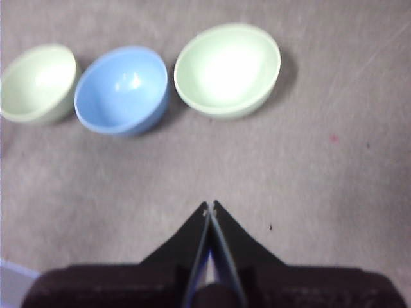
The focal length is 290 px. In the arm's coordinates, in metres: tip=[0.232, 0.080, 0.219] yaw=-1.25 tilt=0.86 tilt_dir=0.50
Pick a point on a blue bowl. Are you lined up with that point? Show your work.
Blue bowl: at (121, 90)
Spot straight below the gripper: (246, 262)
Error right in the image ≈ -0.177 m
Error up in the image ≈ 0.251 m
Image right, in the arm's axes = (cos(yaw), sin(yaw)) = (cos(-1.25), sin(-1.25)) = (0.315, -0.949)
Image up, in the arm's axes = (-sin(yaw), cos(yaw)) = (0.949, 0.315)
Move = error right × image right + error up × image up = -0.177 × (0.315, -0.949) + 0.251 × (0.949, 0.315) = (0.182, 0.247) m
Target = tip + move = (0.232, 0.080) + (0.182, 0.247) = (0.414, 0.327) m
Distance to move = √(0.182² + 0.247²) = 0.307 m
Lined up (within 0.02 m)? 0.307 ≥ 0.02, so no
